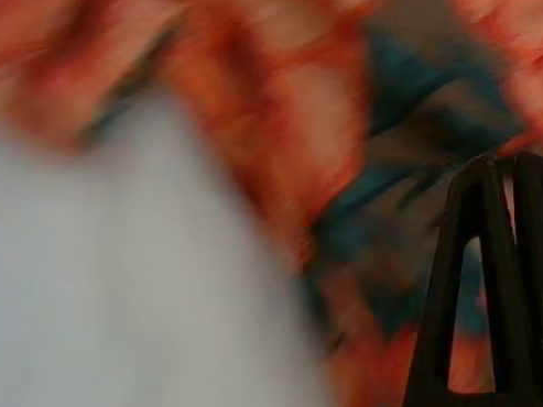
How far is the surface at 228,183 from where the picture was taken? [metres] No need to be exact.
0.28 metres.

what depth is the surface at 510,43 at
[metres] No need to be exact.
0.31 metres.

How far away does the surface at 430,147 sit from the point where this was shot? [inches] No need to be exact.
11 inches.

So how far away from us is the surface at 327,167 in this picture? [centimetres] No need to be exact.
28 centimetres.

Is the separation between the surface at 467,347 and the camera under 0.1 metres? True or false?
False.

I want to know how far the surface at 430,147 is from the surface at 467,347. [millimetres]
82 millimetres.

